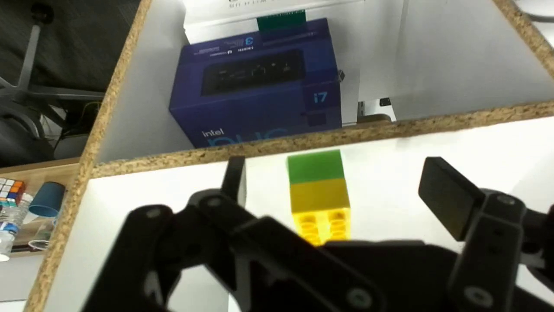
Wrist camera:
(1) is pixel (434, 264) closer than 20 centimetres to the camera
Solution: Yes
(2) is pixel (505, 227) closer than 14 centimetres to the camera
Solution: Yes
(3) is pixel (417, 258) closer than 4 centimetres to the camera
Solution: No
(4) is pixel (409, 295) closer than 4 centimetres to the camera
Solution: No
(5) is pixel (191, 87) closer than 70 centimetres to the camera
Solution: Yes
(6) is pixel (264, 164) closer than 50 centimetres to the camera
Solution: Yes
